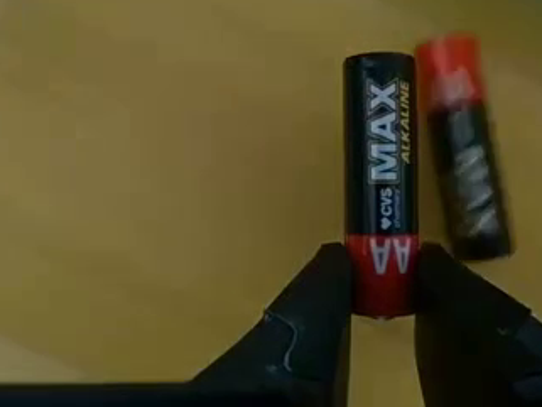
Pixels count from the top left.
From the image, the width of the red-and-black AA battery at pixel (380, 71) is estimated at 0.5 inches.
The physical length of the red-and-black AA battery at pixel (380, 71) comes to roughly 1.9 inches.
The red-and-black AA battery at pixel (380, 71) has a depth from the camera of 4.0 inches.
